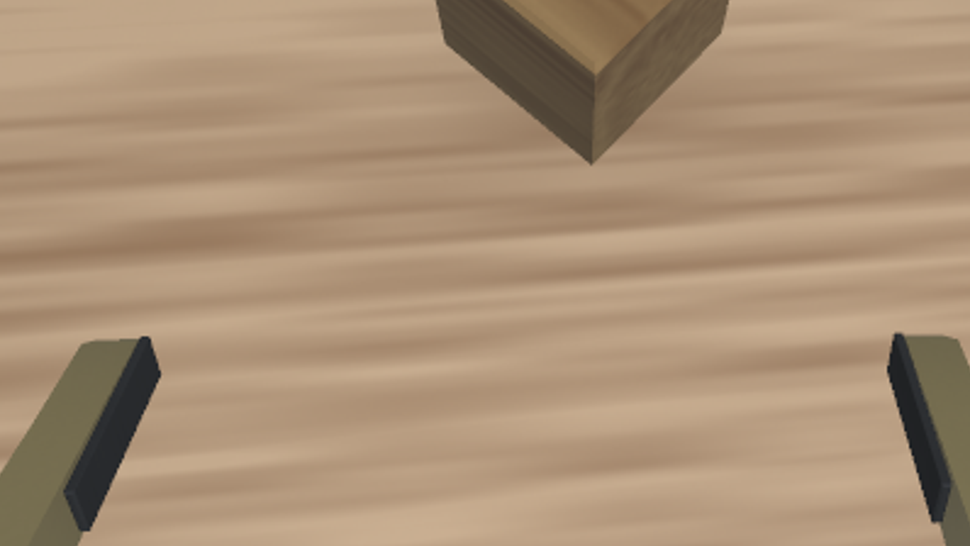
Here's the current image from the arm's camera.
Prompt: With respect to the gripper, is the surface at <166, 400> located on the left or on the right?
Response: left

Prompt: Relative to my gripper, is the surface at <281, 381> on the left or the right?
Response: left

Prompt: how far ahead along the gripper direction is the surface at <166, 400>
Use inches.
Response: 0.5

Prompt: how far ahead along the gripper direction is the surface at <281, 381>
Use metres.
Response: 0.017

